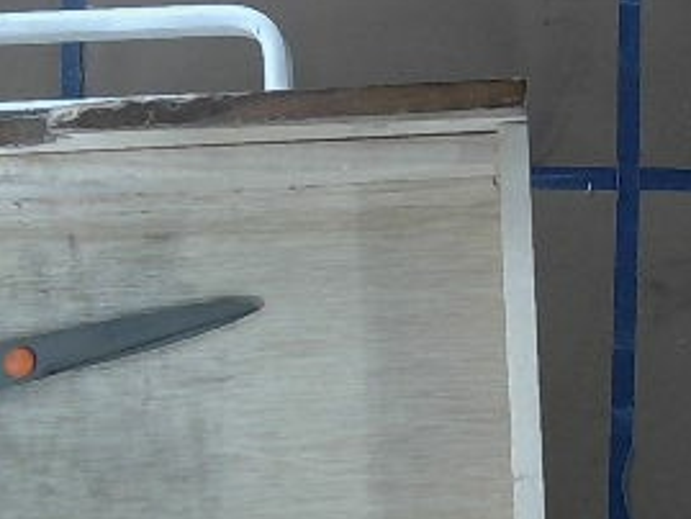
Operator: Quick check: how far is point <625, 450> from point <271, 474>, in metres?
Robot: 0.176 metres
Operator: Estimate depth: point <271, 474>. I need it in metres.
Robot: 0.411 metres
Operator: Point <196, 168> closer than point <350, 34>? Reply YES or NO.
Robot: YES
Operator: Check: point <625, 450> nearer than 1 metre to camera? Reply YES or NO.
Robot: YES
Operator: What distance separates point <86, 430> from the camera, in metres?
Robot: 0.421 metres
Operator: how far between point <651, 42> and point <350, 34>
I need it in metres.
Robot: 0.130 metres
Operator: Point <651, 42> is how far from the camera, in metres?
Robot: 0.497 metres
Operator: What's the distance from my viewpoint to point <671, 1>, in metres?
Robot: 0.495 metres
